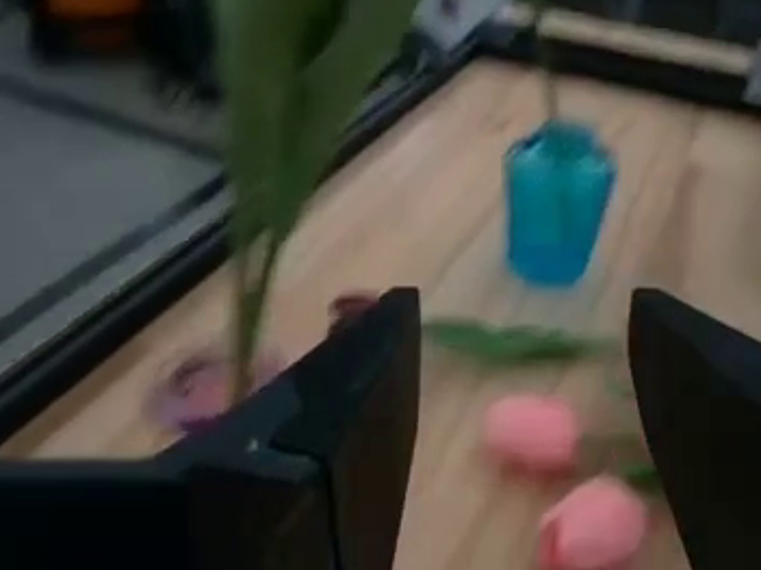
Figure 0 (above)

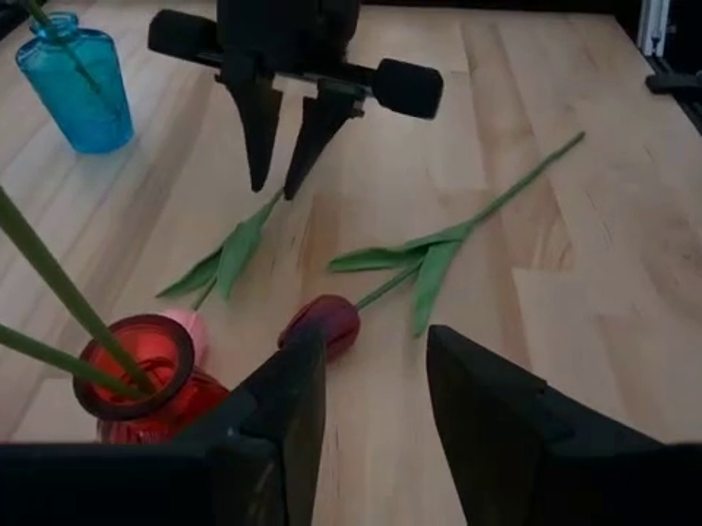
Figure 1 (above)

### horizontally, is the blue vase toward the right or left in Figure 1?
left

